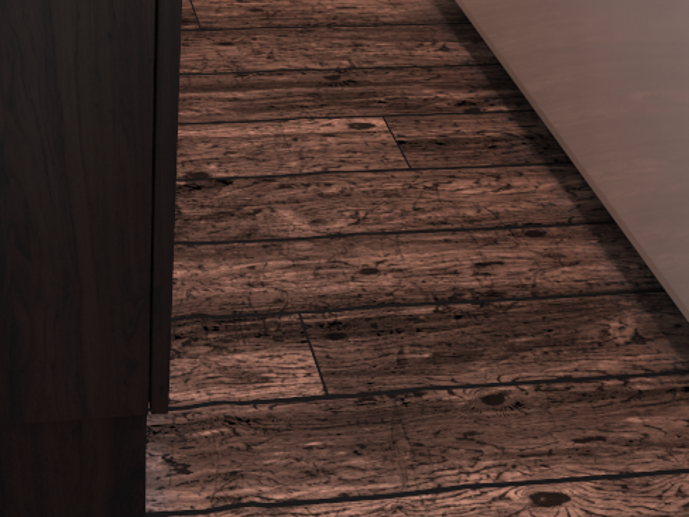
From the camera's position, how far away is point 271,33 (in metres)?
2.82

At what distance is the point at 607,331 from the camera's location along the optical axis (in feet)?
6.67

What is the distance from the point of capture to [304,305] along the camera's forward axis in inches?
78.9

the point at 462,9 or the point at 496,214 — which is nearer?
the point at 496,214

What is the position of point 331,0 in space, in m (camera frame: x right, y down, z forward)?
(-0.03, -0.60, 3.00)

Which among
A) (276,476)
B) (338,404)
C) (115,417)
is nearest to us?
(115,417)

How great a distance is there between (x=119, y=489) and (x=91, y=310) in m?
0.33

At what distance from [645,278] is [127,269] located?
1.14m

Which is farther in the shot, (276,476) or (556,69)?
(556,69)

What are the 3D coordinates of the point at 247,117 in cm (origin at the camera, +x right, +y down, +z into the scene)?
(-19, -28, 249)

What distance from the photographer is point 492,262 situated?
2.16 meters

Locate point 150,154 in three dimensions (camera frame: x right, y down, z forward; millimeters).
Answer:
(-187, -100, 1207)

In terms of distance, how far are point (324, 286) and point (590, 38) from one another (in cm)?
61

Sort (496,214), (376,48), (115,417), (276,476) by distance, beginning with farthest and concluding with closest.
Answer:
(376,48), (496,214), (276,476), (115,417)

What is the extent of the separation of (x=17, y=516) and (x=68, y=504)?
0.22 feet

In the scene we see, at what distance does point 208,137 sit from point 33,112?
1271 mm

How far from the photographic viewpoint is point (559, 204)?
2337 millimetres

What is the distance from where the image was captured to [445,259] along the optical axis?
2153 mm

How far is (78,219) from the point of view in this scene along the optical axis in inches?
48.7

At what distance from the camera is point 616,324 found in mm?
2050

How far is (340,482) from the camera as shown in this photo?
66.6 inches

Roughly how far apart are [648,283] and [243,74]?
97cm

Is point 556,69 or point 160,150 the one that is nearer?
point 160,150
